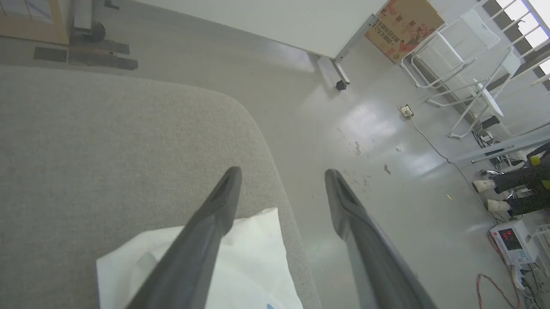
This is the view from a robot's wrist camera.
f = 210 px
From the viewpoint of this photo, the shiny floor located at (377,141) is 119.9 cm away.
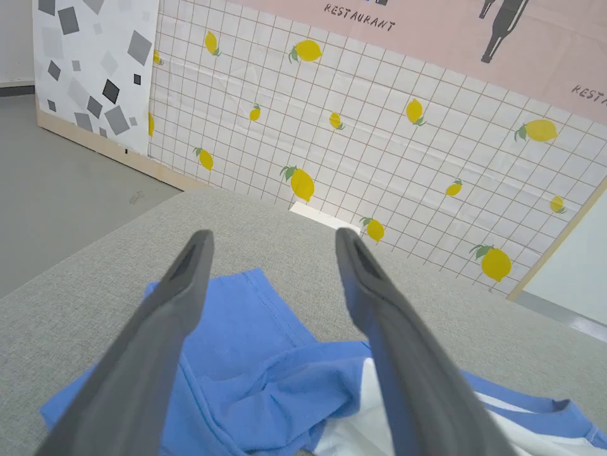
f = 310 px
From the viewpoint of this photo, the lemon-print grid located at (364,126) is 84.5 cm away.
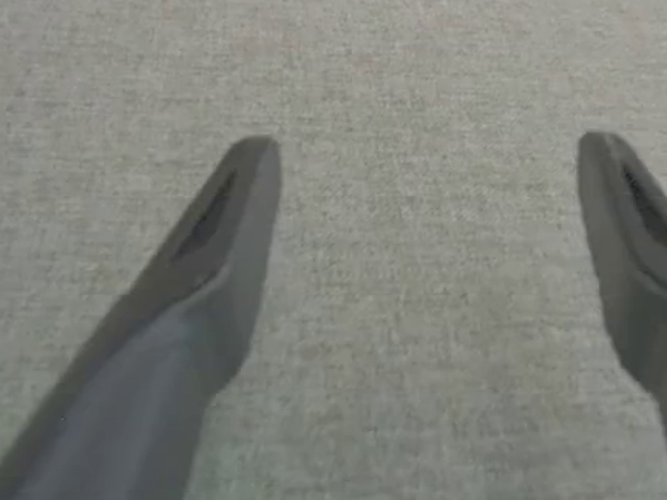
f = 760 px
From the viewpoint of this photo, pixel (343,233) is 14.2 cm away.
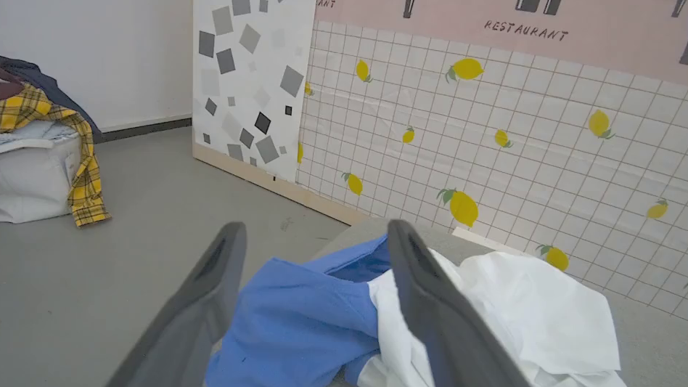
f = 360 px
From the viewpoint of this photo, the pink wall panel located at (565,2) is 80.3 cm away.
